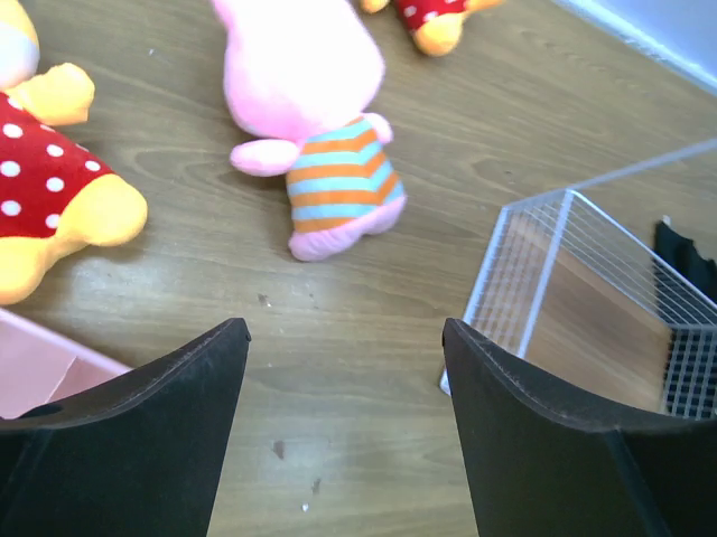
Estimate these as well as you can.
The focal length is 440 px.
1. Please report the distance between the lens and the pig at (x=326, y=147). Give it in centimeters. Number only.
30.1
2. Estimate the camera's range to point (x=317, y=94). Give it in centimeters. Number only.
28.8
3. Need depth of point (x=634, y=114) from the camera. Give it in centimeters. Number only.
56.1
